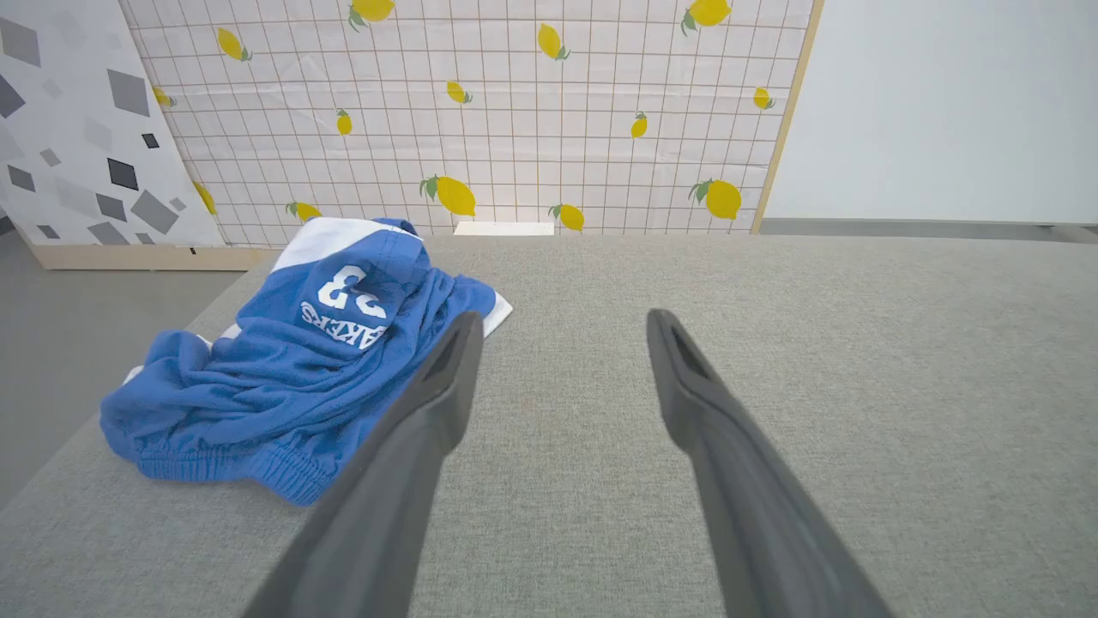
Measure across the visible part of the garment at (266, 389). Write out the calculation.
Real size ≈ 17.4 cm
Endpoints: (173, 479), (421, 241)
Size in the image = √((421 − 173)² + (479 − 241)²) = 344 px
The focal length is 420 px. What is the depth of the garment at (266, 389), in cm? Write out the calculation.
Depth = focal length × real size ÷ size in the image = 420 × 17.4 ÷ 344 = 21.2 cm
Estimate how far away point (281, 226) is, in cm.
95.6
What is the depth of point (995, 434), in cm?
21.7
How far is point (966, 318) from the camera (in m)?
0.30
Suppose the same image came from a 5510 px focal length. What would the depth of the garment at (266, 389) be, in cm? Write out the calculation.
Depth = focal length × real size ÷ size in the image = 5510 × 17.4 ÷ 344 = 278.7 cm
